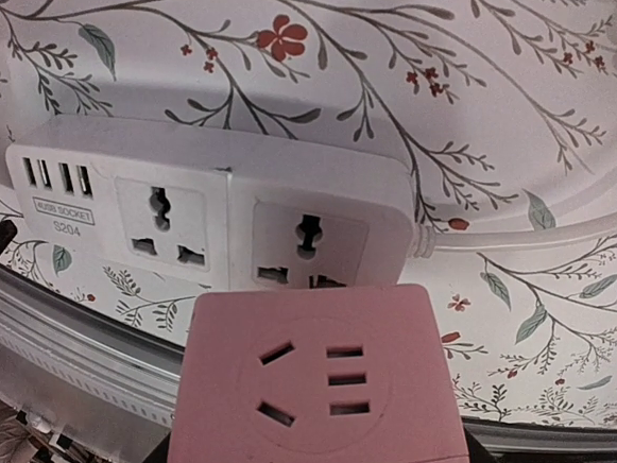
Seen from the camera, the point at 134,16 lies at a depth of 10.3 cm.
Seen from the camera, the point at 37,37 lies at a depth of 10.9 cm.
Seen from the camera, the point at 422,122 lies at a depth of 11.2 cm.
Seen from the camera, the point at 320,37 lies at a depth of 10.2 cm.
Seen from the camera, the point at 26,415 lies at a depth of 49.0 cm.
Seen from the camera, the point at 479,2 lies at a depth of 8.6 cm.
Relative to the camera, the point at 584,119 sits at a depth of 9.8 cm.
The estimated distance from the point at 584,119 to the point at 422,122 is 6.1 cm.
